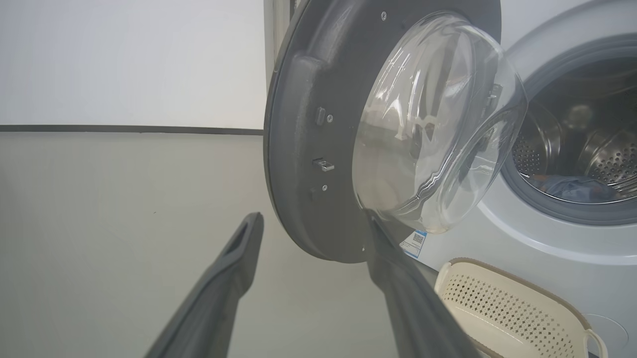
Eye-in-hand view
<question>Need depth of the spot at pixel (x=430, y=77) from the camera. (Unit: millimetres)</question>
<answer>244 millimetres.</answer>
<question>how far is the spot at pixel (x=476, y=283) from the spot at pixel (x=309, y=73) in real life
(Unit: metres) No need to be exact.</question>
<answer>0.63 metres.</answer>
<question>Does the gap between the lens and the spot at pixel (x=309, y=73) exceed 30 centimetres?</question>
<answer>No.</answer>
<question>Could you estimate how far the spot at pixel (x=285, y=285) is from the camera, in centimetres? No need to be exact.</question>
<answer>62 centimetres.</answer>
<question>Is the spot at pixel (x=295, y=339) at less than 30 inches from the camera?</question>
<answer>Yes.</answer>
